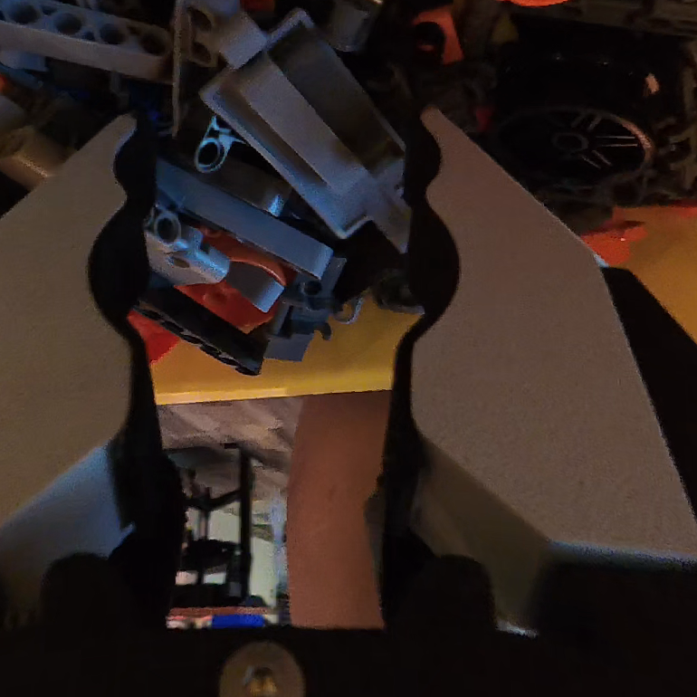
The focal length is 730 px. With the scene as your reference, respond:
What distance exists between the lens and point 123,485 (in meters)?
0.08

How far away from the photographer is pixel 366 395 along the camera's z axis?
275 mm

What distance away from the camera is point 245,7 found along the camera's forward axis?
12.4 cm

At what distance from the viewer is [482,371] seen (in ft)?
0.27

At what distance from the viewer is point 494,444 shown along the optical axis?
7.6 cm
